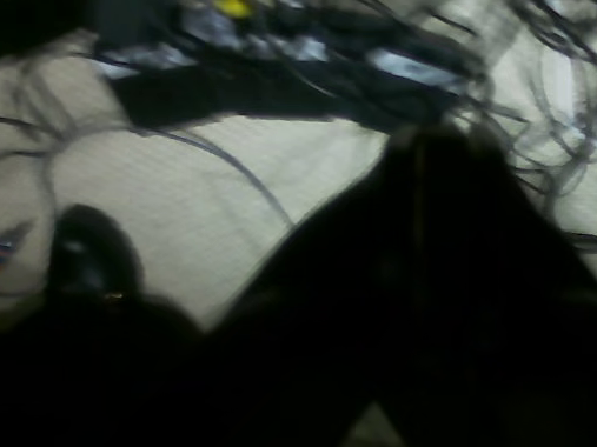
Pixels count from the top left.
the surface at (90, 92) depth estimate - 30.4 in
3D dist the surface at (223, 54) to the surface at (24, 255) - 16.4 in
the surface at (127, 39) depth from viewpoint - 25.8 in
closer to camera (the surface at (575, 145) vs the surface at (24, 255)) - The surface at (575, 145)
